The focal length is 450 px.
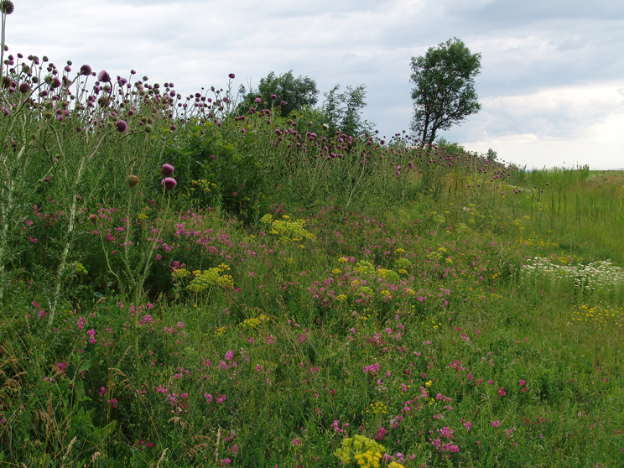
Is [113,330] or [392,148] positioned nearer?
[113,330]

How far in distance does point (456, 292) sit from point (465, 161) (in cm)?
1002

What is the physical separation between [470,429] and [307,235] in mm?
2868

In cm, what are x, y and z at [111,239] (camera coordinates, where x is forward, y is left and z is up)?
(375, 167, -5)

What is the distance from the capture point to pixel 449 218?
850 centimetres

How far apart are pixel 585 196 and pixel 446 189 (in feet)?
10.5

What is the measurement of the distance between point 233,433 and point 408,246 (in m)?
4.26

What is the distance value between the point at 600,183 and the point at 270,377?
13.0 meters

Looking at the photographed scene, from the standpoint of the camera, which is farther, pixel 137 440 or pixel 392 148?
pixel 392 148

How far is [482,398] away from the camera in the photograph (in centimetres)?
284

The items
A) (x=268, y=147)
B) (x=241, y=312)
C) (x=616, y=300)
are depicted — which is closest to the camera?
(x=241, y=312)

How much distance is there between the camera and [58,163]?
176 inches

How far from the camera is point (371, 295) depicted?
12.7 ft

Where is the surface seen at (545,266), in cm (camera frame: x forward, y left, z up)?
(587, -302, -42)

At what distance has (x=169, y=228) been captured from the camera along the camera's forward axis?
14.1 feet

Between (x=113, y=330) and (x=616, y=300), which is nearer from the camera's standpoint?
(x=113, y=330)

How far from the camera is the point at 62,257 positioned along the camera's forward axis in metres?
2.36

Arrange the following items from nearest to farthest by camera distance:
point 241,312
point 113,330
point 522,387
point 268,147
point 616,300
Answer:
point 113,330 < point 522,387 < point 241,312 < point 616,300 < point 268,147

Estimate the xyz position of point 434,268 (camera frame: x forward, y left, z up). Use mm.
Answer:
(5182, -1403, -398)

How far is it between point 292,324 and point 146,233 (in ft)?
4.93

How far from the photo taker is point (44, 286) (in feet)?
8.03

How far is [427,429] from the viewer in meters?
2.42

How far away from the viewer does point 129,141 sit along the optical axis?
5697 mm
